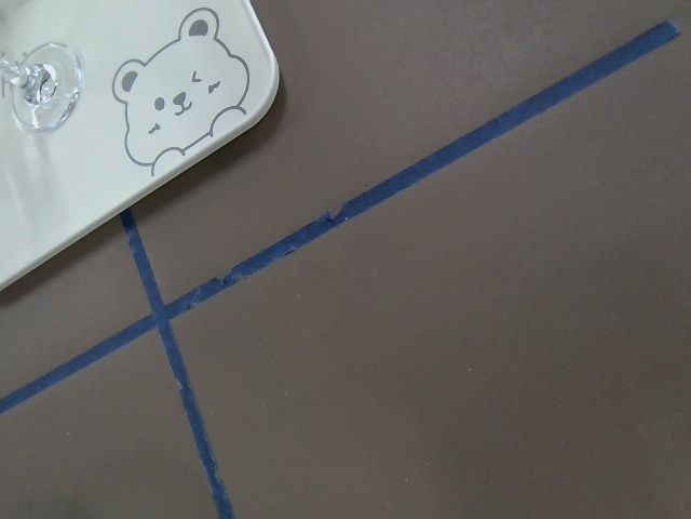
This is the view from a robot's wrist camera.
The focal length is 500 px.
Please identify which of pixel (642, 431) and pixel (183, 431) is nearest the camera.
Pixel (642, 431)
i need the depth for pixel (178, 350)
31.3 cm
Depth check: is pixel (565, 280) in front of pixel (315, 152) from the camera's point of view?
Yes
camera to pixel (8, 28) distance pls
40.1 cm
So is pixel (605, 112) further from the camera than 20 cm, would you say?
Yes
Find the real distance, not the image one, between pixel (565, 280) and pixel (178, 350).
22.8 cm
